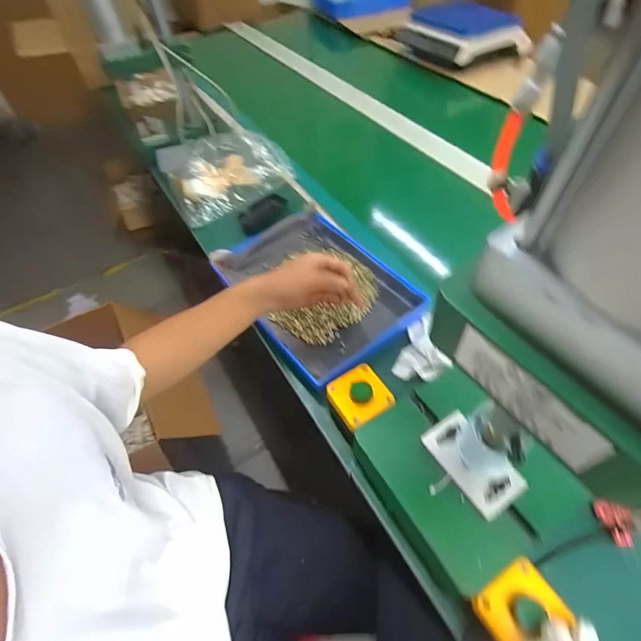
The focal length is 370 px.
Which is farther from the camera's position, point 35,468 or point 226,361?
point 226,361

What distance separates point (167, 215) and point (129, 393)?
141.3cm

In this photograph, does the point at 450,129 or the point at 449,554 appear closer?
the point at 449,554

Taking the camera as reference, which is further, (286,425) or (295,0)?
(295,0)

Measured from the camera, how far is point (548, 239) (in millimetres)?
163

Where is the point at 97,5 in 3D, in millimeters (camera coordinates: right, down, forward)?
(-422, -595, 706)

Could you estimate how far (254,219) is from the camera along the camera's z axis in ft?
2.600

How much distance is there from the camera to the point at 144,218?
175.4cm

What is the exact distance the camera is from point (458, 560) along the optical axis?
37.0cm

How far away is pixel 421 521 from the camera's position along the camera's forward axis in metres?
0.392

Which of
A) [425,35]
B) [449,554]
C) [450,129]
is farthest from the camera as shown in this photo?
[450,129]

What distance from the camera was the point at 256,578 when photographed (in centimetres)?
50.4

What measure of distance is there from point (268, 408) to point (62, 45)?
135.9cm

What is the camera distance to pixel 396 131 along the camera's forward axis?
3.323 ft

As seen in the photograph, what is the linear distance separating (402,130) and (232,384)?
38.31 inches

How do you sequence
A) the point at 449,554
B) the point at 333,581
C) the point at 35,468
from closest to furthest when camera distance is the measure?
the point at 35,468
the point at 449,554
the point at 333,581

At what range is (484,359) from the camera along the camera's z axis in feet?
0.634

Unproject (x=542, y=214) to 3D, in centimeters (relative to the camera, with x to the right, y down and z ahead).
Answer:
(9.4, -4.5, 15.8)

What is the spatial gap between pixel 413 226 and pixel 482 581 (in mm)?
2203

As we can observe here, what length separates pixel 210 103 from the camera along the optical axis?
110.2 centimetres

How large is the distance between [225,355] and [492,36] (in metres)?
1.302

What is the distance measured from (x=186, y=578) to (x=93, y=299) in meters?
1.496

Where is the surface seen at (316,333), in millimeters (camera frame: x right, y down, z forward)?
(-7, 20, 602)
